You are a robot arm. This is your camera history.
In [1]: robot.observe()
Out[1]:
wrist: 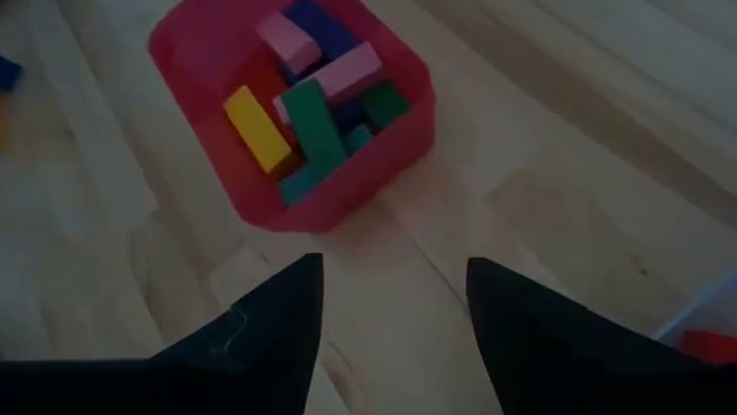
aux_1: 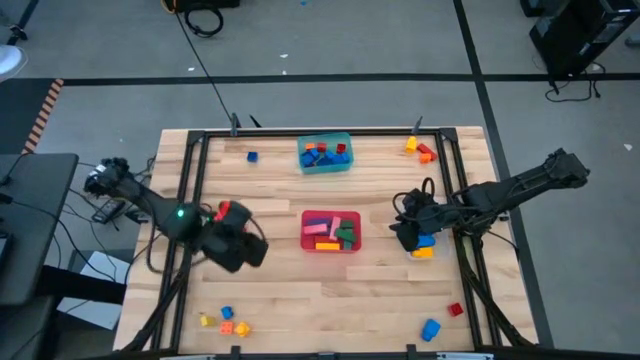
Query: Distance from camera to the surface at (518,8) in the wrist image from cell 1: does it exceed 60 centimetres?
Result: no
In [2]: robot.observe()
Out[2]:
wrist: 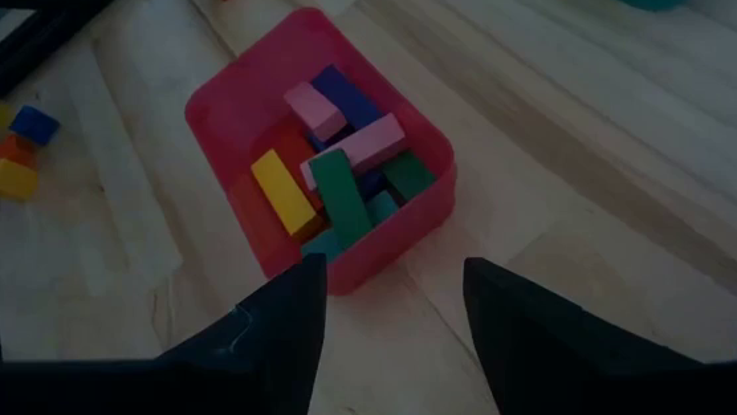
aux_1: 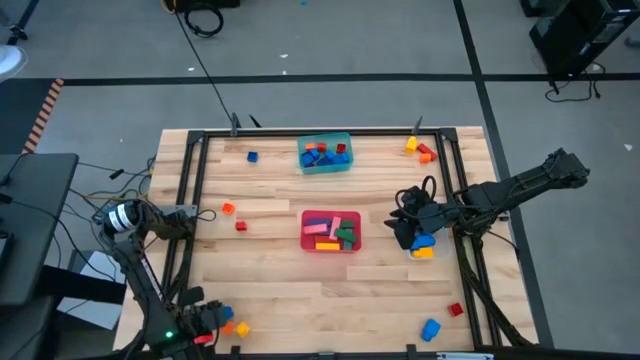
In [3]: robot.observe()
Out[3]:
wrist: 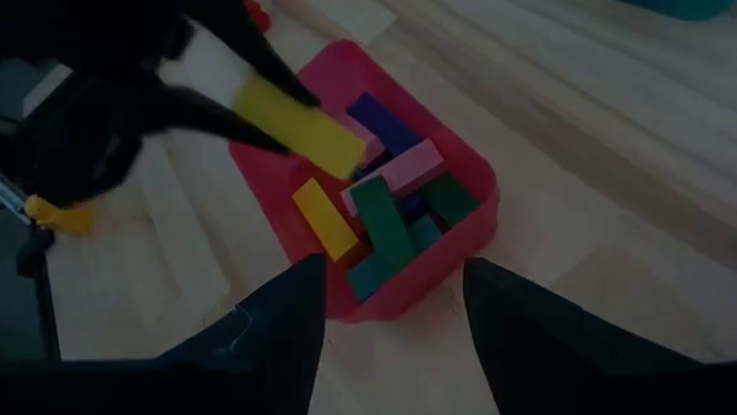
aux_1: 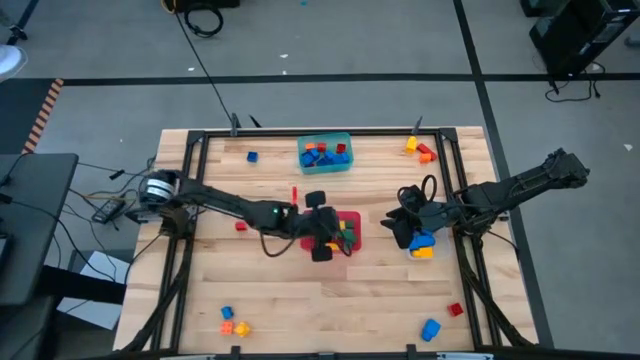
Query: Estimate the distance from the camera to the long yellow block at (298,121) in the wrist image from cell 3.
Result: about 22.1 centimetres
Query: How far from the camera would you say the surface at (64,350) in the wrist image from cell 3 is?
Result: about 42.2 centimetres
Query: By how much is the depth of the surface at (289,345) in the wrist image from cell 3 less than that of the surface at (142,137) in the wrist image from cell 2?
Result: 35.5 centimetres
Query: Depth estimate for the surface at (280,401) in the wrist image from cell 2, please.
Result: about 6.7 centimetres
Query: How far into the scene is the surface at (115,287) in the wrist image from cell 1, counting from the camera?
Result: about 33.2 centimetres
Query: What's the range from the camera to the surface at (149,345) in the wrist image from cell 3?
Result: about 37.7 centimetres
